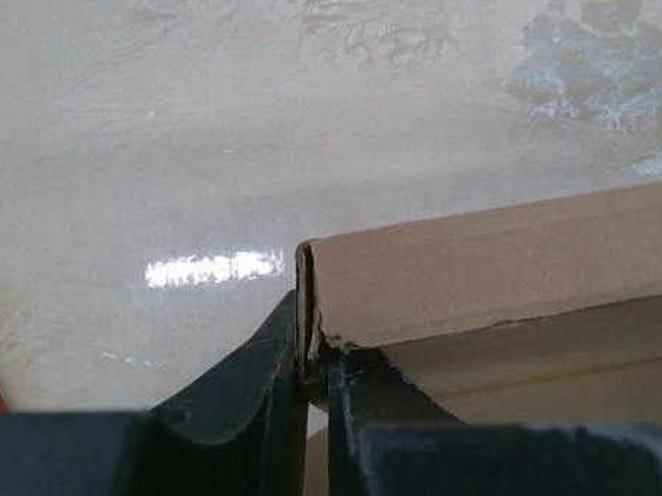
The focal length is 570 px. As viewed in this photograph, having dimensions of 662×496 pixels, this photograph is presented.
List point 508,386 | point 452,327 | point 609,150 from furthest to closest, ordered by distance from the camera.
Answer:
point 609,150
point 508,386
point 452,327

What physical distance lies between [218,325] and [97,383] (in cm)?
5.8

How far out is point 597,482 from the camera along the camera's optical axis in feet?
0.104

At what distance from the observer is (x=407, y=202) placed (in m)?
0.254

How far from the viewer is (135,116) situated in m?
0.271

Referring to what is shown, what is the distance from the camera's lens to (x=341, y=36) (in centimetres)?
26.9

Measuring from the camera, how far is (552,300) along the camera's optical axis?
0.315 ft

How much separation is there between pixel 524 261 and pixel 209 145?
0.196 metres

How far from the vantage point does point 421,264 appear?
0.101 m

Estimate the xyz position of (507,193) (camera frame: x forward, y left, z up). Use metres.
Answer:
(0.251, -0.079, 0.025)

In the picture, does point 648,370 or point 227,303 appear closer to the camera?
point 648,370

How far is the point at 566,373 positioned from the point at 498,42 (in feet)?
0.531

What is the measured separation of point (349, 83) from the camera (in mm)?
265

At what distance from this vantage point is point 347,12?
27.0 centimetres

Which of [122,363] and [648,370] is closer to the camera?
[648,370]

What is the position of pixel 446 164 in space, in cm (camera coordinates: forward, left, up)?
(25.5, -5.3, 3.8)

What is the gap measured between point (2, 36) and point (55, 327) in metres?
0.151
